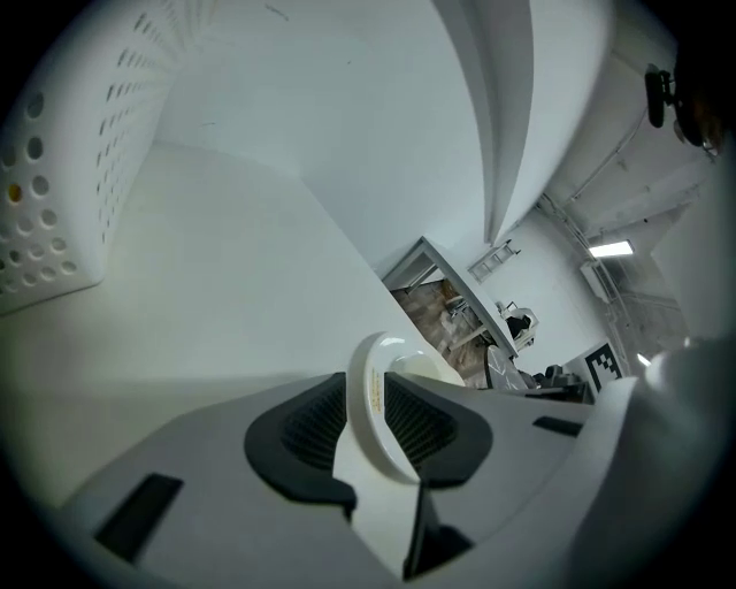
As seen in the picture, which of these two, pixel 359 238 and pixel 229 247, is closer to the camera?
pixel 229 247

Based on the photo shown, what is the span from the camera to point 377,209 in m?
0.666

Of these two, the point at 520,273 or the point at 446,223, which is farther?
the point at 520,273

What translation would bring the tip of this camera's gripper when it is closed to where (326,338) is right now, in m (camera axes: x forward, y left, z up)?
(0.039, 0.044, 0.012)

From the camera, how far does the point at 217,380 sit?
78 millimetres

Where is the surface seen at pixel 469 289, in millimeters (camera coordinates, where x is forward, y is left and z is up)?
(1016, -656, 21)

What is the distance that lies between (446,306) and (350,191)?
9.662ft

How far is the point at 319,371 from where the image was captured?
4.94 inches

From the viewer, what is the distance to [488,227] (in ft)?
7.465

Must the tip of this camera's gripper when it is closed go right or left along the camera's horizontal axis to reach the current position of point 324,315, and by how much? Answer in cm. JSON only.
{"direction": "left", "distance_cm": 4.9}

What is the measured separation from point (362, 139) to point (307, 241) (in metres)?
0.377

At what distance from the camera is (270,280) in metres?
0.149

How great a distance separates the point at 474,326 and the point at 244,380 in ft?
14.148

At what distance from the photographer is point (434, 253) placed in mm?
1129

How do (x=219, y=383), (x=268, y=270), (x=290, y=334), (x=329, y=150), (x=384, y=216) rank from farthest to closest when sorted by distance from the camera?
(x=384, y=216), (x=329, y=150), (x=268, y=270), (x=290, y=334), (x=219, y=383)

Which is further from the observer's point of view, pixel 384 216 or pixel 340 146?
pixel 384 216

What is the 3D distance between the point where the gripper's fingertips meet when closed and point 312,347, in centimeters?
5.9

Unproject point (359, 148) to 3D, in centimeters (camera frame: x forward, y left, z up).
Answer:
(39.5, 2.1, 39.4)

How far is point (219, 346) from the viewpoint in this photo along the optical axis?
0.296ft

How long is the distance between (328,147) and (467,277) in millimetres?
1315

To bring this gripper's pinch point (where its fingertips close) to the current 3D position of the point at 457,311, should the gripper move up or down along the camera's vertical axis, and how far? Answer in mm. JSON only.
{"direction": "down", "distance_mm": 274}

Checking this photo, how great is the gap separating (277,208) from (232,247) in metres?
0.119

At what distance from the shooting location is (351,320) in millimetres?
182

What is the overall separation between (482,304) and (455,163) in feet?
2.681

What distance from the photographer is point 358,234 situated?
0.728 metres

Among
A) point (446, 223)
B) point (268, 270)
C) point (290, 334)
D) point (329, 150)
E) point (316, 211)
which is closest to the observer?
point (290, 334)

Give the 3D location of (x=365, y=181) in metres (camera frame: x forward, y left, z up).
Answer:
(0.504, 0.007, 0.360)
